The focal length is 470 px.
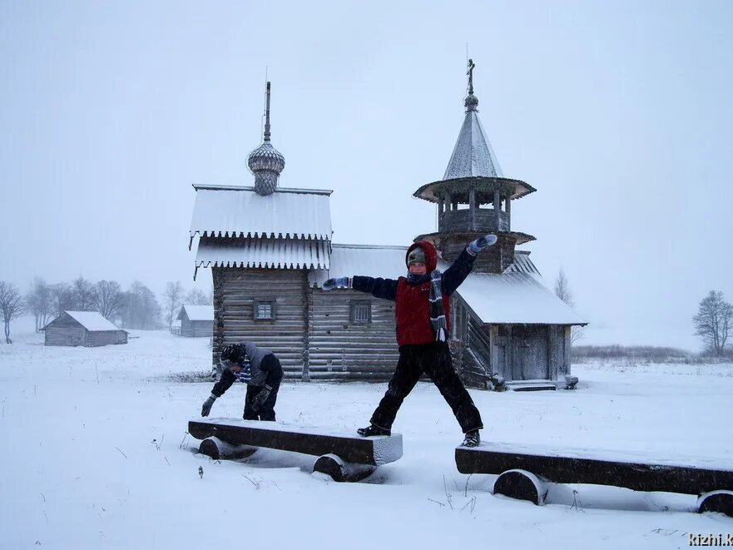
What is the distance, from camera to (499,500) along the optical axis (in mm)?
4023

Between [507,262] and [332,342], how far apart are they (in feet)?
26.1

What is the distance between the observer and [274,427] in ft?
18.1

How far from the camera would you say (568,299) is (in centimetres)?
5641

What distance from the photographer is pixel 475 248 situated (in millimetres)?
4499

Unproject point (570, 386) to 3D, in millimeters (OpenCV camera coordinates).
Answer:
(7176, 3917, 16444)

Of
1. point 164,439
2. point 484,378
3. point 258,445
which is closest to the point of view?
point 258,445

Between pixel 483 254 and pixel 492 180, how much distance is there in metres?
2.98

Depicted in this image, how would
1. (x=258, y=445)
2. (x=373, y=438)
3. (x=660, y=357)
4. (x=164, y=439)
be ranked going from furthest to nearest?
(x=660, y=357) → (x=164, y=439) → (x=258, y=445) → (x=373, y=438)

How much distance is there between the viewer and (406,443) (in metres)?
6.59

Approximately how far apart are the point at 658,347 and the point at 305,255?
52151 millimetres

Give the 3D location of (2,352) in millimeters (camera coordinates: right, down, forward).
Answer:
(-25555, 5440, 34243)

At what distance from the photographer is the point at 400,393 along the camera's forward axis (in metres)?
4.92

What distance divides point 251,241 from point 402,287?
555 inches

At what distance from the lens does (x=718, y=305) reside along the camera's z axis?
2009 inches

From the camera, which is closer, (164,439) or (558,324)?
(164,439)

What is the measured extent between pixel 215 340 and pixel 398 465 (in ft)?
44.3

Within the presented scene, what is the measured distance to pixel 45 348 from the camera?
41657mm

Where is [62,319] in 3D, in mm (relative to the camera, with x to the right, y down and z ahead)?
(-30532, 4515, 48791)

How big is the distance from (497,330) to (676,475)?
1284 centimetres

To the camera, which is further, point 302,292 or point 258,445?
point 302,292

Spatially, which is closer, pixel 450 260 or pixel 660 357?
pixel 450 260

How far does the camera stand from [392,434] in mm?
4974
